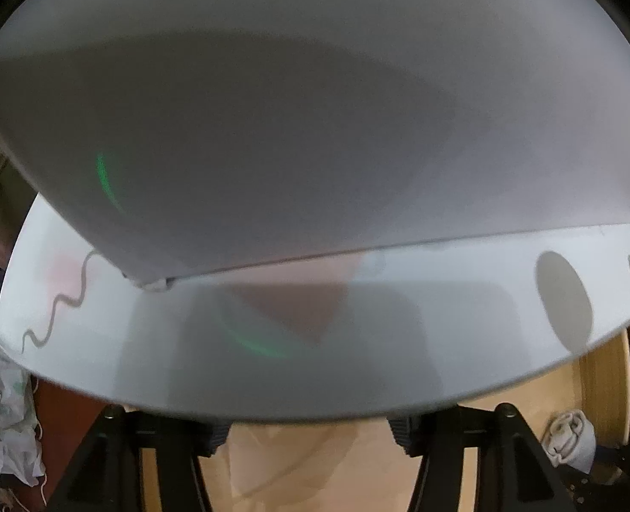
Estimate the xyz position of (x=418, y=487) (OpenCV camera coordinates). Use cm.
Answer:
(2.5, 5.4, 4.0)

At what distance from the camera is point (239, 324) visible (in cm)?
4.8

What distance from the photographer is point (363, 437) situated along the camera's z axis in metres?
0.15

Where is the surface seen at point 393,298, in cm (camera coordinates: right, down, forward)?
(1.5, 0.8, 5.0)

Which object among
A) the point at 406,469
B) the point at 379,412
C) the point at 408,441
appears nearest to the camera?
the point at 379,412

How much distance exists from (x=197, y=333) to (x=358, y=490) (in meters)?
0.19

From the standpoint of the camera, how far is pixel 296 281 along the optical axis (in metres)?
0.05

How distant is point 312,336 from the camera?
47mm

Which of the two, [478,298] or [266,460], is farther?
[266,460]

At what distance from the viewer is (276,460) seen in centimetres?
14.5

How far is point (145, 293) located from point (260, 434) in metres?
0.16

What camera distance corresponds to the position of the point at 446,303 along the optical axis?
4.9 centimetres

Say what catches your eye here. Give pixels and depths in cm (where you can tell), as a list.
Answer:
- patterned cloth (463, 292): 5.0 cm
- white box (297, 121)

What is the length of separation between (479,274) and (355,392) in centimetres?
3.8

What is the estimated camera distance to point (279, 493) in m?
0.13

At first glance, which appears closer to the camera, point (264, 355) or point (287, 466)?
point (264, 355)

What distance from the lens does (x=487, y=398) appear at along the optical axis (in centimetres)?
16.8

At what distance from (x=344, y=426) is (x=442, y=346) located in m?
0.15
